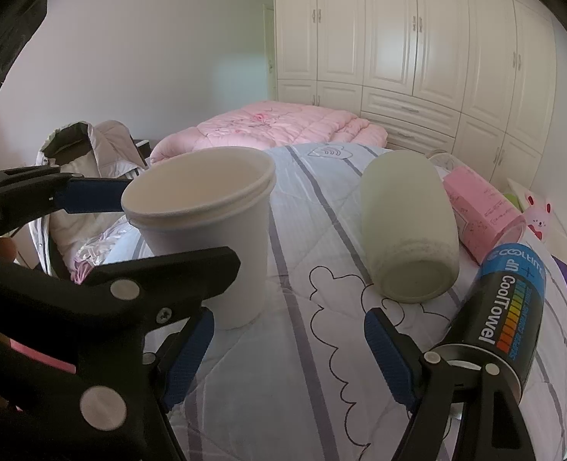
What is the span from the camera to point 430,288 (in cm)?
12.6

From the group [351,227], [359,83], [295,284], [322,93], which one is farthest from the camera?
[322,93]

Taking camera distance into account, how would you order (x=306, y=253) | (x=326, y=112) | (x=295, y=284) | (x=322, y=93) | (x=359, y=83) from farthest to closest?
(x=322, y=93)
(x=359, y=83)
(x=326, y=112)
(x=306, y=253)
(x=295, y=284)

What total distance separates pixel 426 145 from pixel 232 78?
232.4 centimetres

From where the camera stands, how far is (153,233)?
3.10 inches

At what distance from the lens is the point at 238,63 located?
94.91 inches

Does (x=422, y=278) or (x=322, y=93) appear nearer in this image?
(x=422, y=278)

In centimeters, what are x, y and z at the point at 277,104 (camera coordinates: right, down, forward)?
(-4.6, -86.3, 145.0)

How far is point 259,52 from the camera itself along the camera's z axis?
255.6cm

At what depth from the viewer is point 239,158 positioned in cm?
11.1

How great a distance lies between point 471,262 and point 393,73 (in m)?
1.78

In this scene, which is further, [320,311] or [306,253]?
[306,253]

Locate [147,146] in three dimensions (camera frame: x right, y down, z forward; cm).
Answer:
(-115.3, -73.9, 169.1)

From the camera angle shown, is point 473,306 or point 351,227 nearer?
point 473,306

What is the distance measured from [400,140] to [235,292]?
1898 millimetres

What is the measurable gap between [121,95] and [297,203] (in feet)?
7.79

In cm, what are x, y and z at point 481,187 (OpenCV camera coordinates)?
(18.2, -4.5, 15.9)

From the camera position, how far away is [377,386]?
10.1 centimetres

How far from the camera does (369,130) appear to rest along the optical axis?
3.958 ft

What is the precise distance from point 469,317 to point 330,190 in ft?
0.65

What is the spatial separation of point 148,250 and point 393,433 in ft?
0.74

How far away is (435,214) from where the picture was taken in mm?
124

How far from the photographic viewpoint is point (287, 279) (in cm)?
16.4
